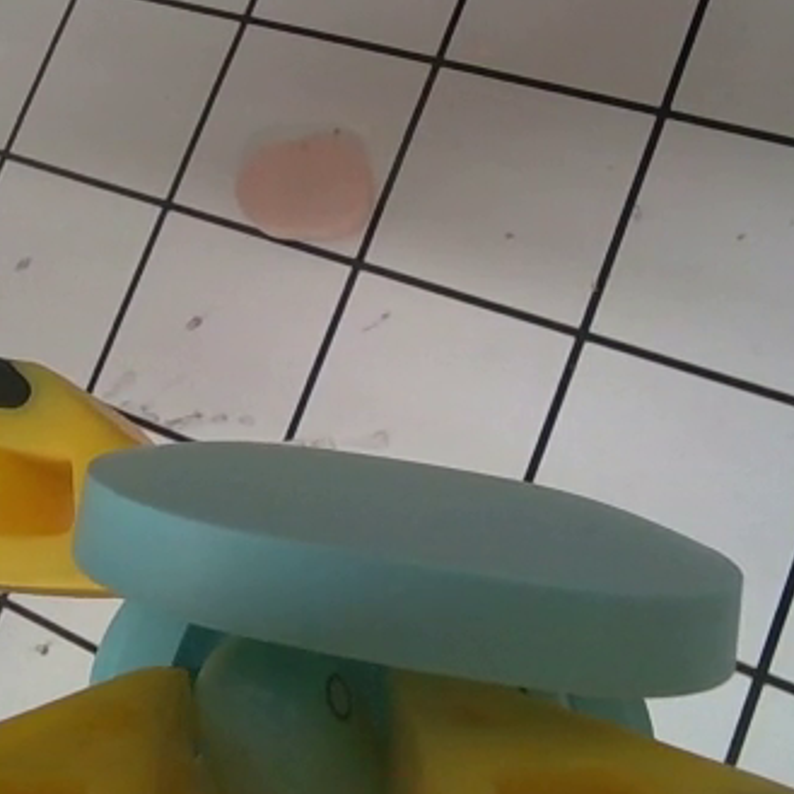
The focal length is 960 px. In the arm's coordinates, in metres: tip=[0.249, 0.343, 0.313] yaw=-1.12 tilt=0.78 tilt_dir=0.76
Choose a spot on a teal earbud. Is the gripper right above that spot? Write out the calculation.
Teal earbud: at (305, 727)
Spot straight below the gripper: (288, 714)
Offset right in the picture ≈ 0.004 m
Offset up in the picture ≈ -0.001 m
Picture right, in the arm's axes = (cos(yaw), sin(yaw)) = (cos(-1.12), sin(-1.12)) = (0.436, -0.900)
Picture up, in the arm's axes = (-sin(yaw), cos(yaw)) = (0.900, 0.436)
Move = offset right × picture right + offset up × picture up = 0.004 × (0.436, -0.900) + (-0.001) × (0.900, 0.436) = (0.001, -0.004) m
Target = tip + move = (0.249, 0.343) + (0.001, -0.004) = (0.250, 0.339) m
Length of the move = √(0.001² + (-0.004)²) = 0.004 m
Lined up (within 0.02 m)? 0.004 < 0.02, so yes
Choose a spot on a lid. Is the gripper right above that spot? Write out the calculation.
Lid: at (413, 558)
Spot straight below the gripper: (288, 714)
Offset right in the picture ≈ 0.016 m
Offset up in the picture ≈ 0.012 m
Picture right, in the arm's axes = (cos(yaw), sin(yaw)) = (cos(-1.12), sin(-1.12)) = (0.436, -0.900)
Picture up, in the arm's axes = (-sin(yaw), cos(yaw)) = (0.900, 0.436)
Move = offset right × picture right + offset up × picture up = 0.016 × (0.436, -0.900) + 0.012 × (0.900, 0.436) = (0.018, -0.009) m
Target = tip + move = (0.249, 0.343) + (0.018, -0.009) = (0.267, 0.334) m
Length of the move = √(0.018² + (-0.009)²) = 0.02012 m
Lined up (within 0.02 m)? 0.02012 ≥ 0.02, so no
